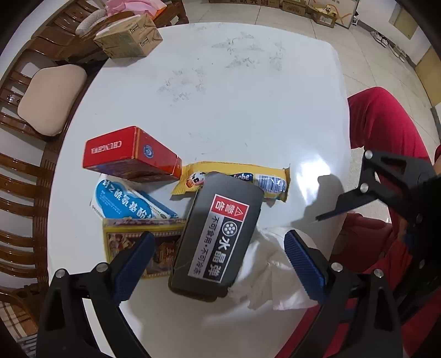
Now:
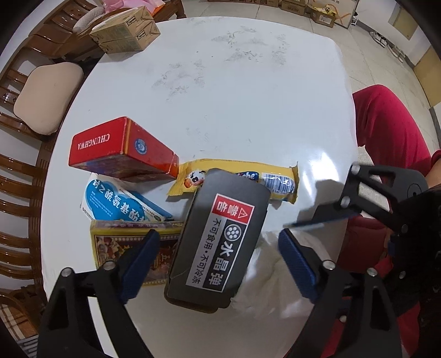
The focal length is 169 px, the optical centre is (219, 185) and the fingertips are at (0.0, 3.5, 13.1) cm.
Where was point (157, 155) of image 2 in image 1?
[162, 159]
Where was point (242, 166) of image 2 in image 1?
[238, 168]
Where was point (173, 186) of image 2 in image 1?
[176, 186]
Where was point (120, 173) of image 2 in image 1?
[128, 174]
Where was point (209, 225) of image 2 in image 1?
[208, 222]
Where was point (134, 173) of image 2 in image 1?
[141, 175]
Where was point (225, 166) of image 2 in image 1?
[223, 169]
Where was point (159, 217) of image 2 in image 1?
[164, 215]
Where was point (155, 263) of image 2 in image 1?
[161, 257]
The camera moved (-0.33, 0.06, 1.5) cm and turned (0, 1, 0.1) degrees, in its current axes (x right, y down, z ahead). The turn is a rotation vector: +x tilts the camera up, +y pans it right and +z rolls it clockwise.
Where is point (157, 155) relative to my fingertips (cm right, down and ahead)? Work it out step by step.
In image 1: (162, 159)
Lens distortion: small
Corrected for the turn = (162, 159) rotated by (0, -1, -0.1) degrees = (159, 159)
Disparity in y = 159 - 155 = 4 px, too small to triangulate
Depth: about 11.6 cm
Right of the camera: about -4.5 cm
Down from the camera: about -2.1 cm
From the fingertips = (right, down, depth) - fingertips = (-4.5, -2.1, 11.6) - (0.0, 3.5, 13.1) = (-4.5, -5.6, -1.5) cm
Would the fingertips close on that exact spot? no
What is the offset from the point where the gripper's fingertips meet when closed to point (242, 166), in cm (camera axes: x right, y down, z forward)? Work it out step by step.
In image 1: (238, 168)
Lens distortion: small
Corrected for the turn = (238, 168) rotated by (0, -1, -0.1) degrees = (235, 168)
Disparity in x = 235 - 242 = -7 px, too small to triangulate
Depth: about 12.9 cm
Right of the camera = (x - centre x) * depth / focal length = (242 - 219) * 12.9 / 169 = 1.8 cm
Down from the camera = (y - centre y) * depth / focal length = (166 - 185) * 12.9 / 169 = -1.5 cm
From the fingertips = (right, down, depth) - fingertips = (1.8, -1.5, 12.9) - (0.0, 3.5, 13.1) = (1.8, -5.0, -0.2) cm
Would the fingertips close on that exact spot? no
